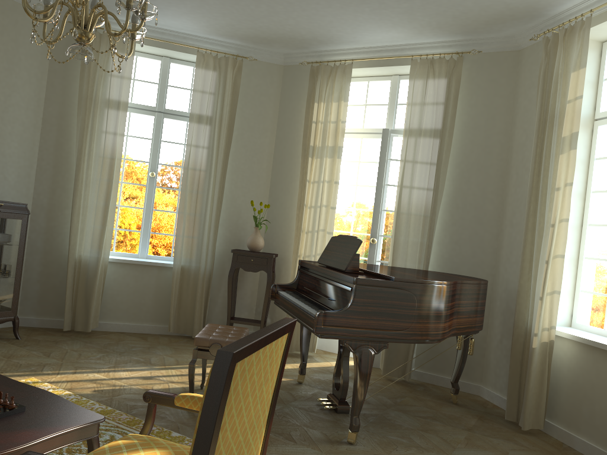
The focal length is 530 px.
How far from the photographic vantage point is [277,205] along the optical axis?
6580 mm

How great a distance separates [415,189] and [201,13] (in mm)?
2937

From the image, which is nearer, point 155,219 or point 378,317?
point 378,317

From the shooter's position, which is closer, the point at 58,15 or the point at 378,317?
the point at 58,15

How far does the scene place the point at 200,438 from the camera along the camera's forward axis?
4.57ft

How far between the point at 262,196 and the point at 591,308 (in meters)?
3.82

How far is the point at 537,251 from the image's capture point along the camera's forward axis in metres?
4.49

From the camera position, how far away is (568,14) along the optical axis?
4.58 m

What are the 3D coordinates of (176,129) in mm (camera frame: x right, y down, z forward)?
(-1599, -1239, 6640)

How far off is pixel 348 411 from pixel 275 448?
99 centimetres

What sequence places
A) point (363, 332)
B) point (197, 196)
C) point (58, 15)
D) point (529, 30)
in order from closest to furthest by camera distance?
1. point (58, 15)
2. point (363, 332)
3. point (529, 30)
4. point (197, 196)

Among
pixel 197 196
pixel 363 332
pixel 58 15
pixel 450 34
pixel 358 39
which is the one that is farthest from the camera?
pixel 197 196

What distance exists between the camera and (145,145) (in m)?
6.54

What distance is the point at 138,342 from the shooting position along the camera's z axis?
5816mm

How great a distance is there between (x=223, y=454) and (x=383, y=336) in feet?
7.32

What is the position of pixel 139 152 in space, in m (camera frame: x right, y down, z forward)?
(-2.03, -0.93, 6.53)

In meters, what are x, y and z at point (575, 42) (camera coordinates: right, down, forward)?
(2.23, -1.51, 4.31)

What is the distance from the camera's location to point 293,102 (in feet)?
21.5

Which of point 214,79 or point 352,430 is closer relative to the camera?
point 352,430

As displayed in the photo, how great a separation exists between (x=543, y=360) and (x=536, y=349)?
4.3 inches

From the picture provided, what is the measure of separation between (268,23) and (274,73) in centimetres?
103

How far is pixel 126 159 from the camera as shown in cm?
648

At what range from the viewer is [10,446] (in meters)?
1.98
